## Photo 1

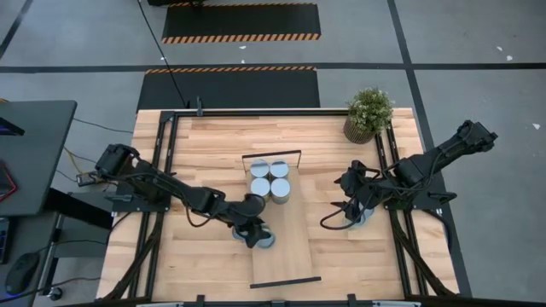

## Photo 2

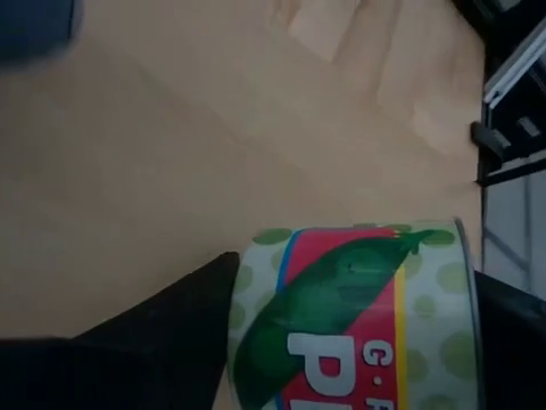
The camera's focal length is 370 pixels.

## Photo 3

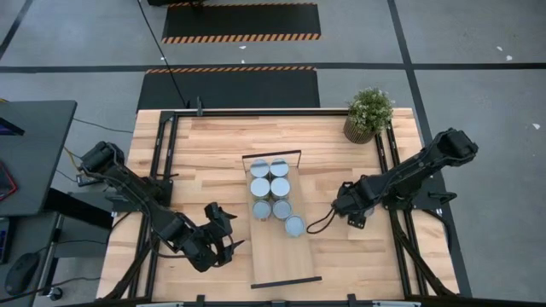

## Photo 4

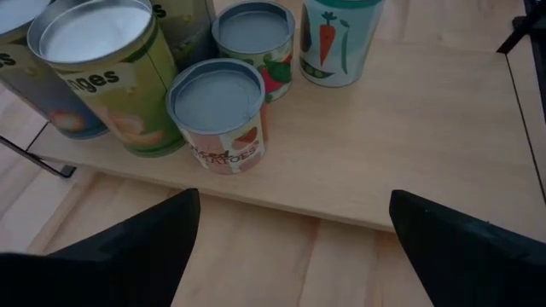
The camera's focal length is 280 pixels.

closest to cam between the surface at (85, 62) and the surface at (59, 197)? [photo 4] The surface at (85, 62).
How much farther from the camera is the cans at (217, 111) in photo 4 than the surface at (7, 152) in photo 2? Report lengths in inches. 2.4 in.
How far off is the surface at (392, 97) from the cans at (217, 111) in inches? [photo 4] 6.6 in.
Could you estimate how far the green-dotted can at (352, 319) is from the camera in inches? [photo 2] 2.9 in.
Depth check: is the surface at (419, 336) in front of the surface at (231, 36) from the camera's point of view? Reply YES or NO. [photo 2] YES.
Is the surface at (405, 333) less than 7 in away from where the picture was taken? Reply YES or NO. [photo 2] YES.
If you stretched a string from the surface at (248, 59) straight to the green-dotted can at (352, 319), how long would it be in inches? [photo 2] 5.8 in.
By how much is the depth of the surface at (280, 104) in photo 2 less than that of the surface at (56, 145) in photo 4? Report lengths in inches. 1.9 in.
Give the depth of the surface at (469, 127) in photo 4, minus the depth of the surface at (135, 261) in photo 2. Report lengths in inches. 4.1 in.
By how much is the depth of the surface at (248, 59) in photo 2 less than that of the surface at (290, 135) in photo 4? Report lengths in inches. 2.1 in.
